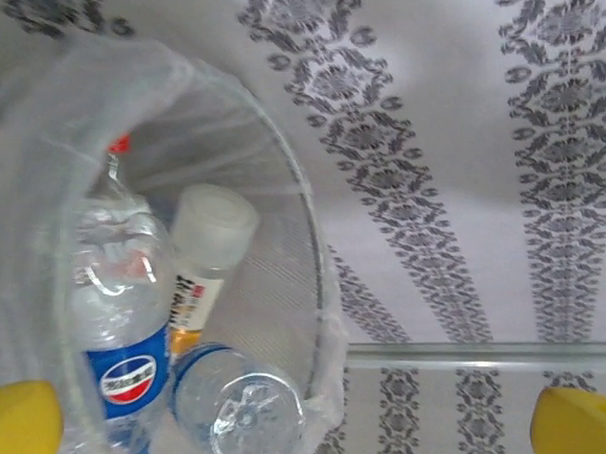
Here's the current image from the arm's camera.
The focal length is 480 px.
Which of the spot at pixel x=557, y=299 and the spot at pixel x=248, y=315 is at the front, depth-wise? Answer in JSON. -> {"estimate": "spot at pixel x=248, y=315"}
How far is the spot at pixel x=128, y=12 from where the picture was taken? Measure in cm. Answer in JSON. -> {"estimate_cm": 27.7}
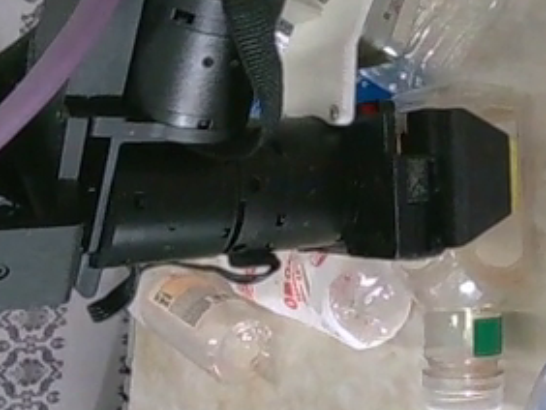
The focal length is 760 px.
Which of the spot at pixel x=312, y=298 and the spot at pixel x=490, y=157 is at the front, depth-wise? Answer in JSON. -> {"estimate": "spot at pixel x=490, y=157"}
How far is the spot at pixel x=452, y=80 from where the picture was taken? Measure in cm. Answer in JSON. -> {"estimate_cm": 42.7}
